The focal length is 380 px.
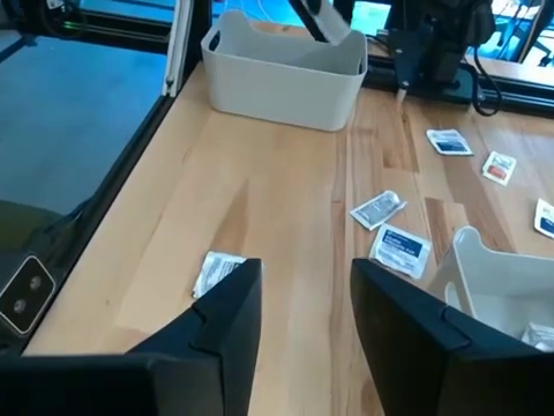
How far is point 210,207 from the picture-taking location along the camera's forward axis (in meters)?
0.371

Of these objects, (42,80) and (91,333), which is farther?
(42,80)

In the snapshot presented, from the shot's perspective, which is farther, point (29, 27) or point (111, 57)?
point (111, 57)

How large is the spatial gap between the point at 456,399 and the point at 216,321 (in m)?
0.040

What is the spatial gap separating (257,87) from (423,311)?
1.345ft

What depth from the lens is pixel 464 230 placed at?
0.271 m

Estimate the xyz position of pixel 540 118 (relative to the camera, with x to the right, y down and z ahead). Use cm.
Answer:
(39.5, -13.4, 55.7)

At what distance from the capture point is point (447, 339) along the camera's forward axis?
6.1cm

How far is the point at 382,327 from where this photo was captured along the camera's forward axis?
8.1cm

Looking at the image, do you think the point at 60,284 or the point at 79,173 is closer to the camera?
the point at 60,284

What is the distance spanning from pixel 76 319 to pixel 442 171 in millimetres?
408

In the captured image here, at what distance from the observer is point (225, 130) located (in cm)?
45.8

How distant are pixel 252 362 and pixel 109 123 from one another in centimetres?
185.6

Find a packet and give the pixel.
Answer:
(217, 273)

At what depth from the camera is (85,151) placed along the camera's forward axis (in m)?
1.570

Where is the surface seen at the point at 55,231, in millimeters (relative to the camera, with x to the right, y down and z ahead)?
(-180, 19, 302)

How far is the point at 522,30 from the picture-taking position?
2554mm

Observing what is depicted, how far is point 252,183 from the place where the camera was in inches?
15.74
